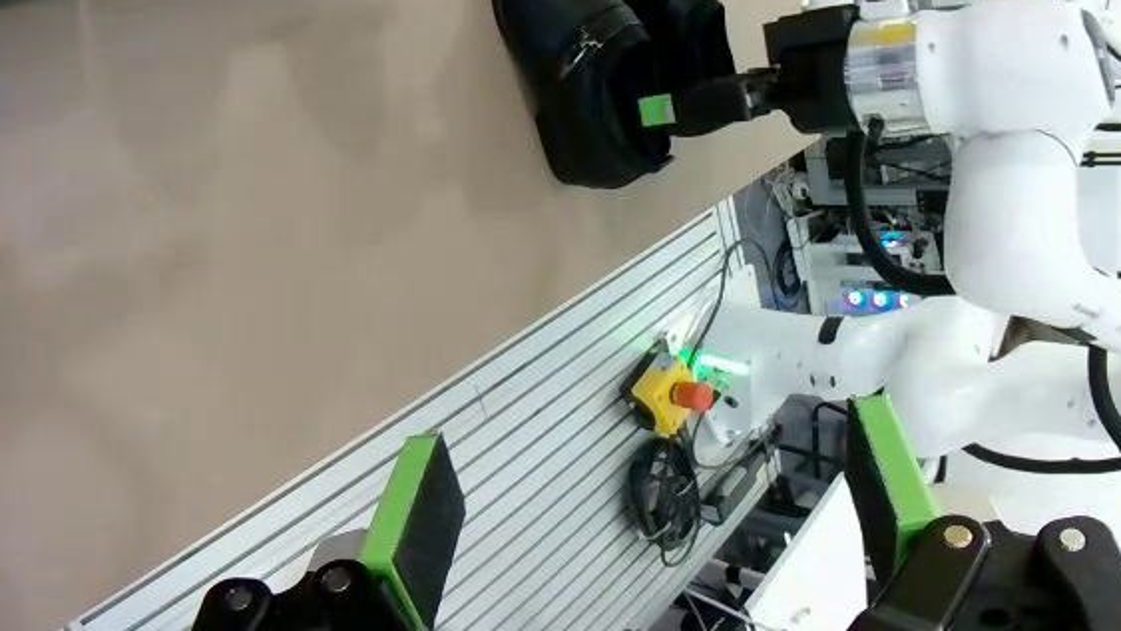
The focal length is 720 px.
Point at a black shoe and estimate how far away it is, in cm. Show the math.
Location: (582, 46)
Endpoints: (513, 52), (630, 9)
Span in pixels = √((630 − 513)² + (52 − 9)²) = 125 px
Real span ≈ 10.2 cm
Depth = focal length × real span / span in pixels = 720 × 10.2 / 125 = 58.8 cm
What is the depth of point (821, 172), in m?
2.768
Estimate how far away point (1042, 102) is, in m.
0.408
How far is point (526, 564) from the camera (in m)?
0.792
